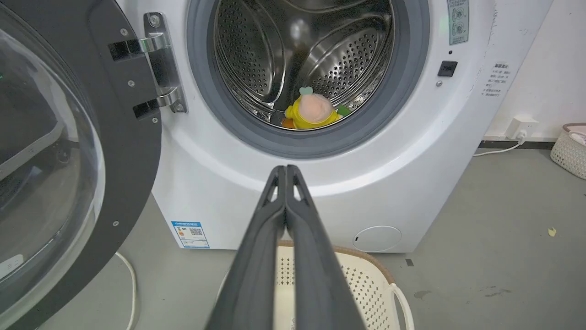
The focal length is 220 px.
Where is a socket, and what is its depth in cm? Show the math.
Position in the image: (523, 123)
Edge pixels: (514, 139), (528, 116)
Size in the image = √((528 − 514)² + (139 − 116)²) = 27 px
Physical size ≈ 10.9 cm
Distance from the camera = focal length × physical size / size in the image = 220 × 10.9 / 27 = 88.8 cm
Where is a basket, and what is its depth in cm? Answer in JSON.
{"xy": [375, 290], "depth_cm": 43.6}
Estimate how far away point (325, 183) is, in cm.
45.3
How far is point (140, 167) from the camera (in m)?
0.317
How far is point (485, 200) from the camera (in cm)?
75.6
